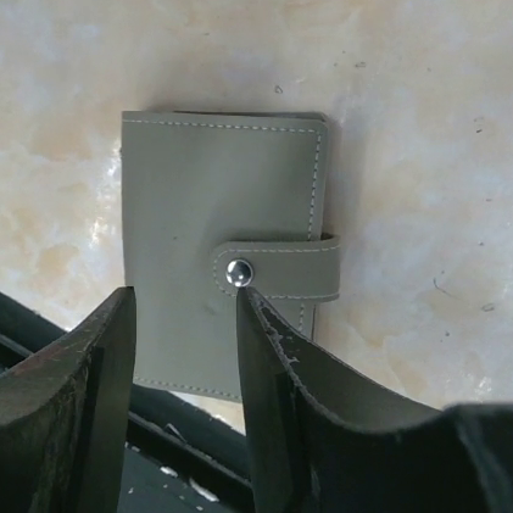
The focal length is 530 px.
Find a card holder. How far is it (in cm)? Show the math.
Pixel: (223, 171)
Endpoints: (230, 115), (230, 399)
Span in pixels = 399 - 115 = 284 px
Real span ~ 10.5 cm
Depth = focal length * real span / span in pixels = 530 * 10.5 / 284 = 19.6 cm
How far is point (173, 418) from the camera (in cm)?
23.7
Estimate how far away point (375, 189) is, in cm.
18.1
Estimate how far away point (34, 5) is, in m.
0.215
